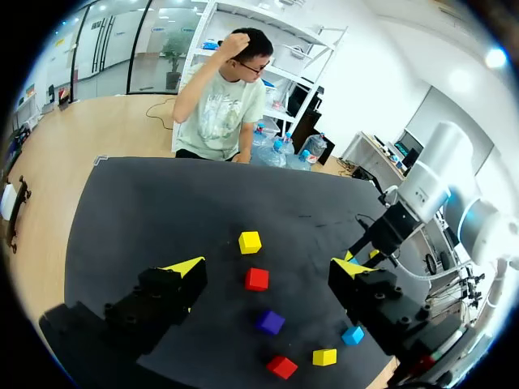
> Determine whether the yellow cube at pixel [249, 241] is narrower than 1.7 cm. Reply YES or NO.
NO
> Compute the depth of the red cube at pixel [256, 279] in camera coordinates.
From the lens, the red cube at pixel [256, 279] is about 24 cm away.
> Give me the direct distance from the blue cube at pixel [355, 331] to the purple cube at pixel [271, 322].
The Euclidean distance from the blue cube at pixel [355, 331] to the purple cube at pixel [271, 322] measures 19 cm.
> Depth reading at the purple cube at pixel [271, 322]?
The range from the camera to the purple cube at pixel [271, 322] is 20 cm.
